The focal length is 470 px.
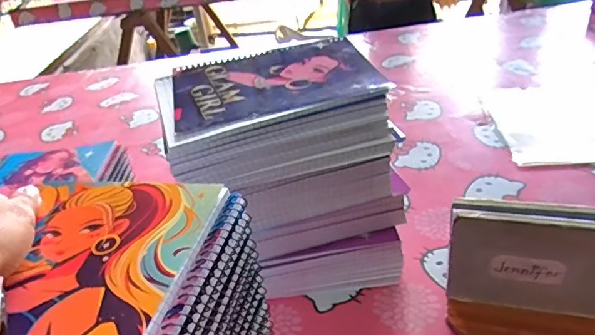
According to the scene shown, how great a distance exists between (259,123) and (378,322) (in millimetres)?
248

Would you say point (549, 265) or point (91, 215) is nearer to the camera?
point (91, 215)

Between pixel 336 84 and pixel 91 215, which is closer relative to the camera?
pixel 91 215

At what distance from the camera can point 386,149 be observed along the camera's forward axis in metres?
0.442

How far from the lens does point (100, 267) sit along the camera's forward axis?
271mm

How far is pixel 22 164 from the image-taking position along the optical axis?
623mm

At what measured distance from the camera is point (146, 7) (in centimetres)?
210.1

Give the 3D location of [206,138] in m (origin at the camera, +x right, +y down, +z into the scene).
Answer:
(-0.076, -0.024, 0.396)

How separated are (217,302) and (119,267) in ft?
0.198

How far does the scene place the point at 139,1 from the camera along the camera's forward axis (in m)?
2.056

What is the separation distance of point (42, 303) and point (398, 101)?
73.9 centimetres

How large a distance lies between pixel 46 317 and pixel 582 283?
442 millimetres

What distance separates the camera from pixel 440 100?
2.935ft

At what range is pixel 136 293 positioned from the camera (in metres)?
0.251

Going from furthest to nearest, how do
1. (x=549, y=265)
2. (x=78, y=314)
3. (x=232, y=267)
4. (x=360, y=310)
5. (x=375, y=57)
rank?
(x=375, y=57) → (x=360, y=310) → (x=549, y=265) → (x=232, y=267) → (x=78, y=314)

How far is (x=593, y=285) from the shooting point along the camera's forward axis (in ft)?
1.446

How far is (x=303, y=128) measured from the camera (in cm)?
41.7

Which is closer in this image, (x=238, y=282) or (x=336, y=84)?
(x=238, y=282)

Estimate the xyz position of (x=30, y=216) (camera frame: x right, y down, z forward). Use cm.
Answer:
(-16.1, 2.9, 28.7)

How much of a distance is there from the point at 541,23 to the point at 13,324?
1.306 meters

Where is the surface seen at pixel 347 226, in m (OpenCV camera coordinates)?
(0.053, 0.063, 0.505)

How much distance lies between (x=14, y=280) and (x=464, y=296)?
15.83 inches

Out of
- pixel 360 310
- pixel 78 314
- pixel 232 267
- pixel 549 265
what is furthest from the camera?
pixel 360 310
